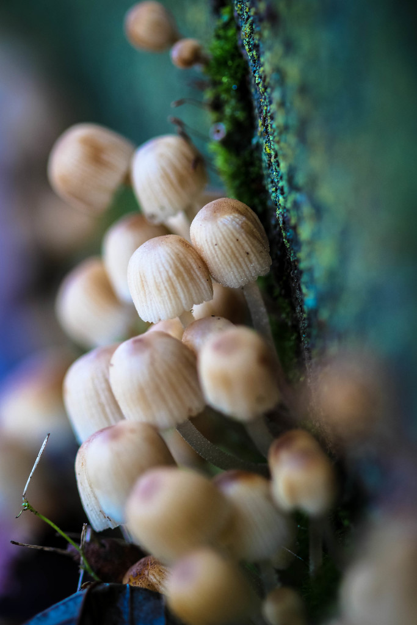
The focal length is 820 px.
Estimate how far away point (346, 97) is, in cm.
7.2
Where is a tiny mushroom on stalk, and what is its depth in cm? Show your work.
Position in the image: (116, 469)
Edge pixels: (87, 515), (145, 423)
Size in pixels = √((145 - 87)² + (515 - 423)²) = 109 px
Real size ≈ 1.1 cm
Distance = focal length × real size / size in pixels = 820 × 1.1 / 109 = 8.3 cm
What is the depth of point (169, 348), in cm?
8.6
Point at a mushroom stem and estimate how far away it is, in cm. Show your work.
Position in the image: (267, 335)
Edge pixels: (248, 282), (293, 409)
Size in pixels = √((293 - 248)² + (409 - 282)²) = 135 px
Real size ≈ 1.6 cm
Distance = focal length × real size / size in pixels = 820 × 1.6 / 135 = 9.7 cm
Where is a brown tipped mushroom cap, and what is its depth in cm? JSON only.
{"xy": [176, 512], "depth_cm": 7.4}
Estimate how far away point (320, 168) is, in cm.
7.6
